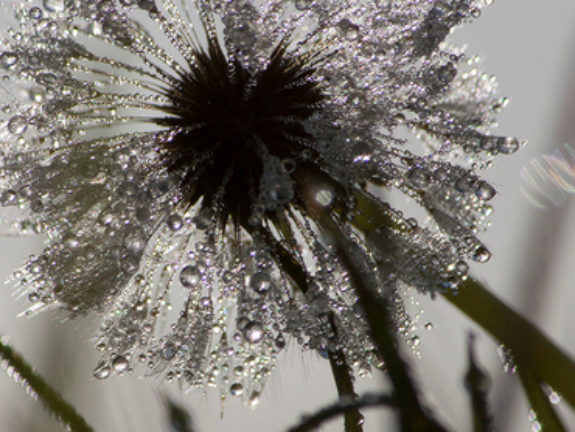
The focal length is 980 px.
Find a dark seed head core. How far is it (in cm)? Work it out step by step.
Pixel: (236, 126)
Opposite edges: (185, 195), (289, 55)
Apparent size = sqrt((289 - 185)^2 + (195 - 55)^2) = 174 px
Actual size ≈ 1.3 cm
Distance = focal length * actual size / apparent size = 980 * 1.3 / 174 = 7.3 cm
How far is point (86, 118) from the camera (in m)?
0.075
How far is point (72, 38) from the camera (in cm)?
7.3
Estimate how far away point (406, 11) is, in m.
0.066
